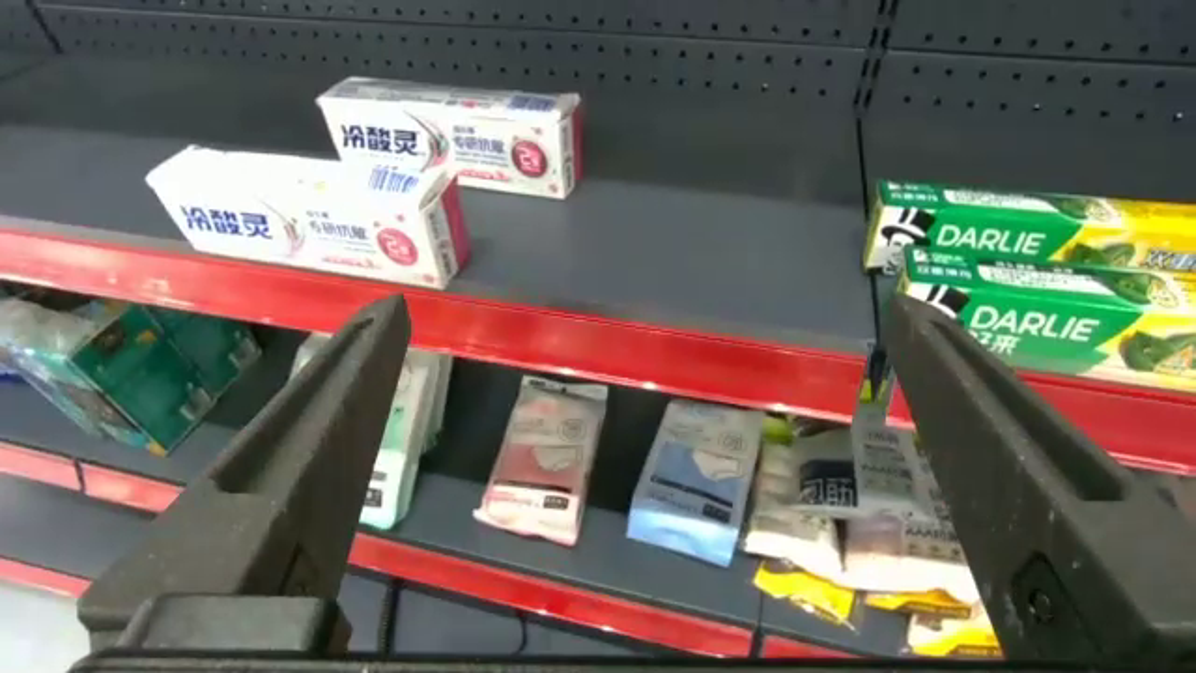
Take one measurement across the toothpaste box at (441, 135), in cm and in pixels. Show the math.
Actual size: about 19.5 cm
Edge pixels: (329, 127), (580, 147)
Size in pixels = sqrt((580 - 329)^2 + (147 - 127)^2) = 252 px
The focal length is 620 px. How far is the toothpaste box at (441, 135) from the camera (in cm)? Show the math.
Distance from the camera = focal length * actual size / size in pixels = 620 * 19.5 / 252 = 48.0 cm
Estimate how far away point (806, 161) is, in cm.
48.9
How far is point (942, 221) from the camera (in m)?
0.348
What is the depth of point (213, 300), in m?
0.457
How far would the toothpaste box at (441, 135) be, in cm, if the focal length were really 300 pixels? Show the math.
Distance from the camera = focal length * actual size / size in pixels = 300 * 19.5 / 252 = 23.2 cm
